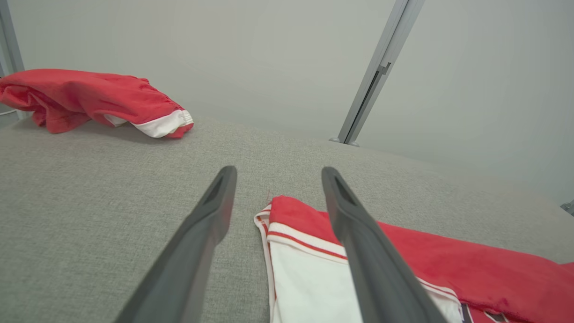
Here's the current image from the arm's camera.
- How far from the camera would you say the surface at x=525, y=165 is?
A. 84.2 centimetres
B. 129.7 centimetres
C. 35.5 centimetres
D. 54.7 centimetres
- A.
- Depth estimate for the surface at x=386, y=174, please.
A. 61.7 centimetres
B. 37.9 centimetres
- B.
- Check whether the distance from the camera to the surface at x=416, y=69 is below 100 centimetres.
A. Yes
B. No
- A.
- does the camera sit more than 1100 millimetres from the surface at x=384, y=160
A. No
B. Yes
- A.
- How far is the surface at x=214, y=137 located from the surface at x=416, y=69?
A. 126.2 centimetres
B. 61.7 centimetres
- B.
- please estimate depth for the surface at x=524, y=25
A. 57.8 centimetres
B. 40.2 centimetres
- A.
